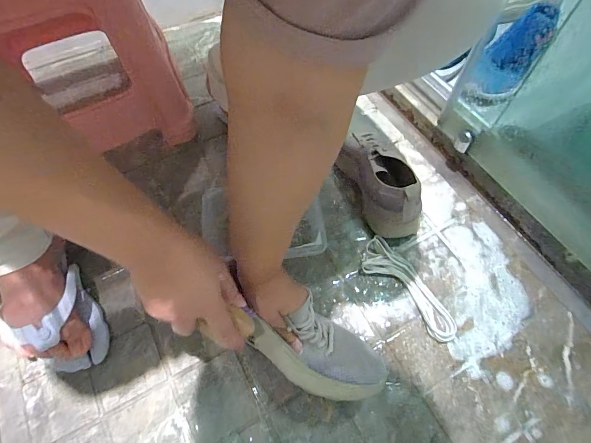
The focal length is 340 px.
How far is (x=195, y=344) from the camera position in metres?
0.481

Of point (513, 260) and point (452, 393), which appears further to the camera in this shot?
point (513, 260)

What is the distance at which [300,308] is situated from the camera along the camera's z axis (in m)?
0.440

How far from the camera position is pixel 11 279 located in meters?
0.447

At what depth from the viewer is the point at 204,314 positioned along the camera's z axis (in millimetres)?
354

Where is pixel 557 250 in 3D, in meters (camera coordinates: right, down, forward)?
(0.408, 0.046, 0.536)

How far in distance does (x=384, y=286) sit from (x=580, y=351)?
11.10 inches

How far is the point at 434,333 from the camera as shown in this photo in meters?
0.486

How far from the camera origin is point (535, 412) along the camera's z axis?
44.5cm

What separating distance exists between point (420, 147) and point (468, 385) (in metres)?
0.422

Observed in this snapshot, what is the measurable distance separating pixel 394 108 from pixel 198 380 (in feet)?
2.017

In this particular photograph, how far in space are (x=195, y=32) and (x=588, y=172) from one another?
857 millimetres

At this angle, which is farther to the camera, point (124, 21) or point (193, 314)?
point (124, 21)

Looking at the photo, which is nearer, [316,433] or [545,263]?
[316,433]

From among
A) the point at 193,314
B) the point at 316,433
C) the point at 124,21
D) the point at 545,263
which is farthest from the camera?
the point at 545,263

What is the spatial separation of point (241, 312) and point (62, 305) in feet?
0.866

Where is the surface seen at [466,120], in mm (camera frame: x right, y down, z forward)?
(293, -173, 592)

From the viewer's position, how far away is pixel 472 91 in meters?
0.554

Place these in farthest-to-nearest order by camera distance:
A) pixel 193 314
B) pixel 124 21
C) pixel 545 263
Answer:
pixel 545 263 > pixel 124 21 > pixel 193 314

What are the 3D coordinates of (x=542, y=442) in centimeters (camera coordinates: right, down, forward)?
(30.9, 27.7, 43.1)

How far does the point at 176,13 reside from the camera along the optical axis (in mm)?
852

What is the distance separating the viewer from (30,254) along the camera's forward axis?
0.450 metres

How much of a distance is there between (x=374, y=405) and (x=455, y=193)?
0.377 meters
